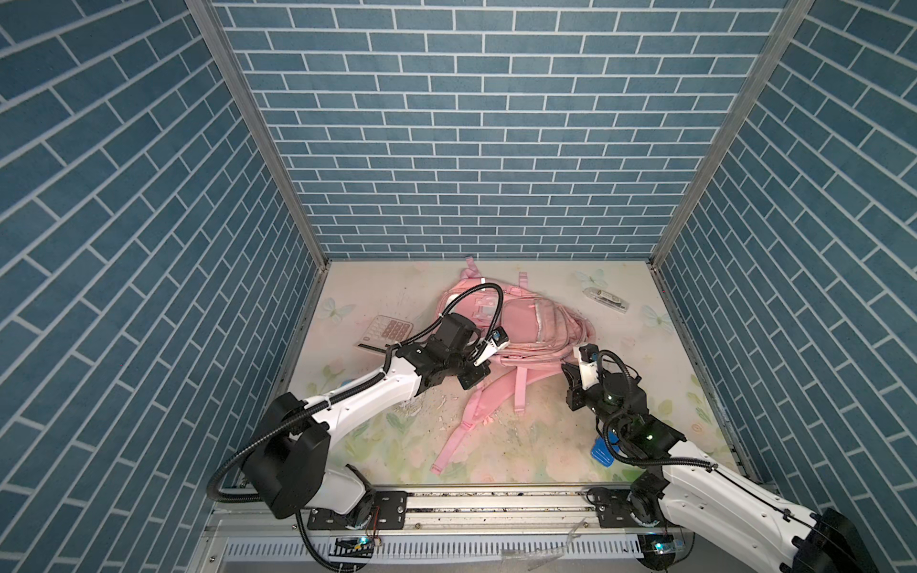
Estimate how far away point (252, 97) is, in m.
0.848
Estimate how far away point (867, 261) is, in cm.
59.8
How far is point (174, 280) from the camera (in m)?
0.652
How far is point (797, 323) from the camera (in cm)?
72.8
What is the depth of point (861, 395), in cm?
61.1
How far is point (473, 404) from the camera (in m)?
0.872
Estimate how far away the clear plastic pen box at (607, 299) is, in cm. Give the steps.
Real span ≈ 13.6 cm
Edges: (587, 289), (627, 309)
Apparent span = √((627 - 587)² + (309 - 289)²) = 45 px
Focal length ≈ 350 px
Distance from the camera = focal length · real span / apparent span = 350 · 13.6 / 45 = 105.8 cm
